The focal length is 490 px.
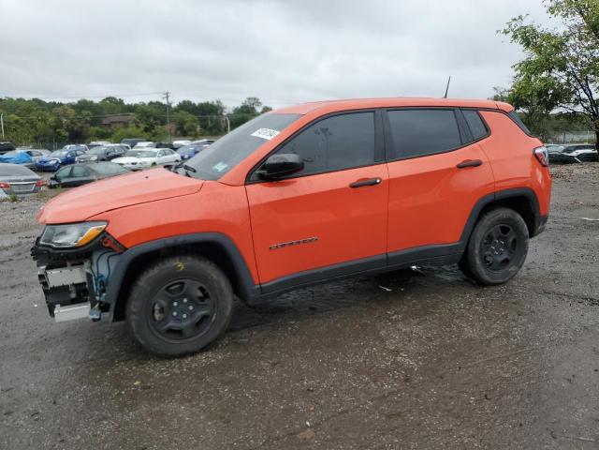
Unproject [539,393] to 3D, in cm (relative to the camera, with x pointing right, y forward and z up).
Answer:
(149, 305, -105)

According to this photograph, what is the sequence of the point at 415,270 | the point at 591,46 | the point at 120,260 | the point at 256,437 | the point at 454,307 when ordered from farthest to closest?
1. the point at 591,46
2. the point at 415,270
3. the point at 454,307
4. the point at 120,260
5. the point at 256,437

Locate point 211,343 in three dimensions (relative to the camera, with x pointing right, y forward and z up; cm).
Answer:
(-66, 370, -89)

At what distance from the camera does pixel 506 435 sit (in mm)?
2670

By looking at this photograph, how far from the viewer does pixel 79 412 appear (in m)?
2.96

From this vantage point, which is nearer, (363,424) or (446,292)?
(363,424)

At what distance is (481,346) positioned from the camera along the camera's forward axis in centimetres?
366

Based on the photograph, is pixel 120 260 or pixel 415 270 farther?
pixel 415 270

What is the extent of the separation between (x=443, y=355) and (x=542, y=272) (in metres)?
2.45

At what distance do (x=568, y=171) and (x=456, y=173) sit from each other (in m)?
12.7

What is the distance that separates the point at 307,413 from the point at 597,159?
1015 inches

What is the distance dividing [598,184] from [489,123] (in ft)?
29.5

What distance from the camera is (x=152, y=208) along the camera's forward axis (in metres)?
3.32

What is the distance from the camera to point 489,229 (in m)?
4.65

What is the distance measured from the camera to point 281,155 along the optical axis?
3.55 meters

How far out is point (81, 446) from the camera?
2.65 meters

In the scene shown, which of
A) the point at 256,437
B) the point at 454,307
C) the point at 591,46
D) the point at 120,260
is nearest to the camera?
the point at 256,437

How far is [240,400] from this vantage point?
10.0ft

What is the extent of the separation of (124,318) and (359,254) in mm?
1868

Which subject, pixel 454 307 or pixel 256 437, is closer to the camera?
pixel 256 437

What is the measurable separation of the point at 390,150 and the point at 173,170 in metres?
1.90

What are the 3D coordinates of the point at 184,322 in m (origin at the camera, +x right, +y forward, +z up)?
(-0.82, 3.52, -0.70)

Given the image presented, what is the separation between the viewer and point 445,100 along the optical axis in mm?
4594
